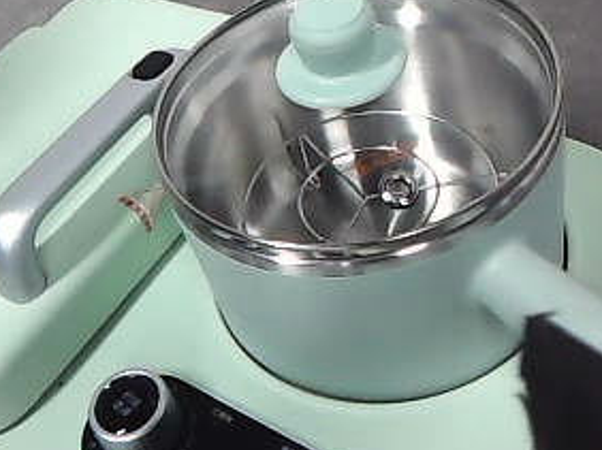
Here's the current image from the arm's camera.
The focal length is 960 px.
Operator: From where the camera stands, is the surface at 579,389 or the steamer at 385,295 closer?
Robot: The surface at 579,389 is nearer the lens.
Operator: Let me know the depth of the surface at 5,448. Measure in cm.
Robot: It's about 39.7 centimeters away.
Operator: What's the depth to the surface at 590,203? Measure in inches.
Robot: Roughly 16.7 inches.
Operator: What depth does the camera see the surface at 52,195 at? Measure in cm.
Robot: 39.5 centimeters, roughly.
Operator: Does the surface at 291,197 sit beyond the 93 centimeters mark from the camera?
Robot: no
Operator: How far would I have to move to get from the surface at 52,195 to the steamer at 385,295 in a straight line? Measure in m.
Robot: Around 0.151 meters, point to point.
